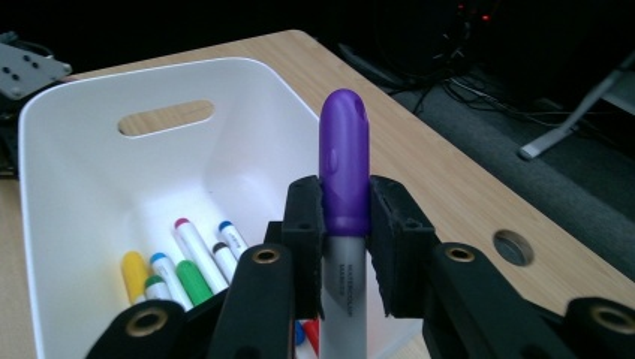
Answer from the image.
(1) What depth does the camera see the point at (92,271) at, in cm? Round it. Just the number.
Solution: 23
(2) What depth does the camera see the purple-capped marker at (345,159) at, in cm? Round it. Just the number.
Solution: 10
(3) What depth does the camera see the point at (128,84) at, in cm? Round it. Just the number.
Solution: 25
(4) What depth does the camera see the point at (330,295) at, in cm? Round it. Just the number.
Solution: 10
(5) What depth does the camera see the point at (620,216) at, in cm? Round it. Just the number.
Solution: 138
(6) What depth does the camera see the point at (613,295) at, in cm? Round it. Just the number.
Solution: 36
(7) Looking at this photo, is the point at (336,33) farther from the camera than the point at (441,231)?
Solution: yes
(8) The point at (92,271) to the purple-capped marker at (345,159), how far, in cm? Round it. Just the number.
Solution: 22
